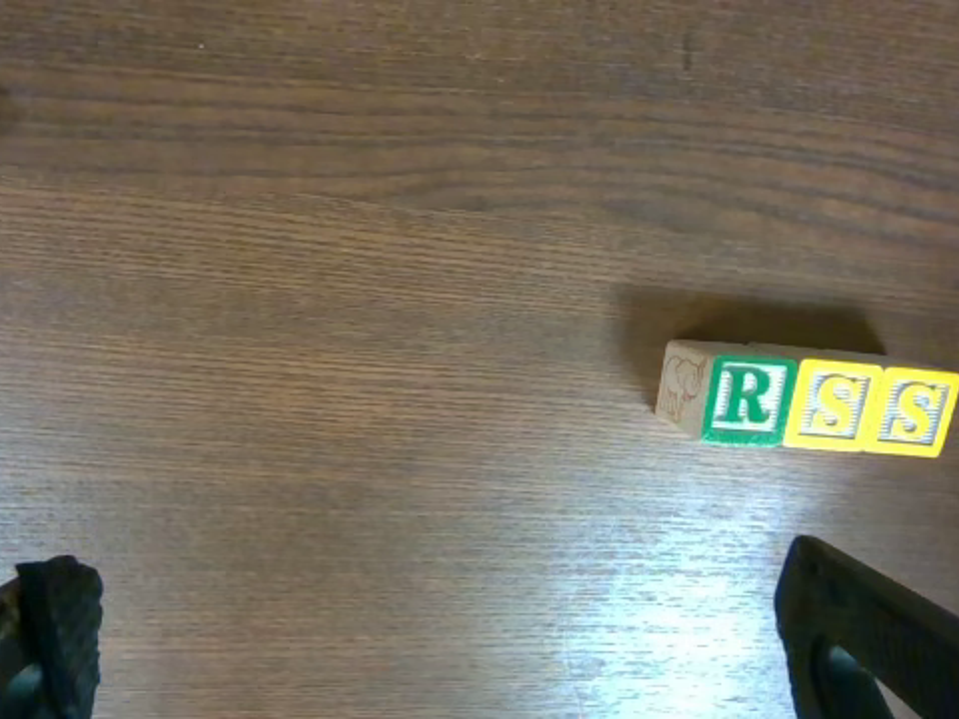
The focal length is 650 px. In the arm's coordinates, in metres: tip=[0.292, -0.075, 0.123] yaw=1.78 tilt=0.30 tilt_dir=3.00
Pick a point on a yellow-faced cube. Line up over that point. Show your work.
Yellow-faced cube: pixel (918, 398)
Spot straight below the gripper: (375, 391)
Gap right in the picture ≈ 0.182 m
Gap up in the picture ≈ 0.002 m
Picture right, in the arm's axes = (cos(yaw), sin(yaw)) = (cos(1.78), sin(1.78)) = (-0.208, 0.978)
Picture up, in the arm's axes = (-sin(yaw), cos(yaw)) = (-0.978, -0.208)
Move = gap right × picture right + gap up × picture up = 0.182 × (-0.208, 0.978) + 0.002 × (-0.978, -0.208) = (-0.040, 0.178) m
New position = tip + move = (0.292, -0.075) + (-0.040, 0.178) = (0.252, 0.103) m
Distance to move = √((-0.040)² + 0.178²) = 0.182 m
Lined up to begin with (within 0.02 m)? 0.182 ≥ 0.02, so no
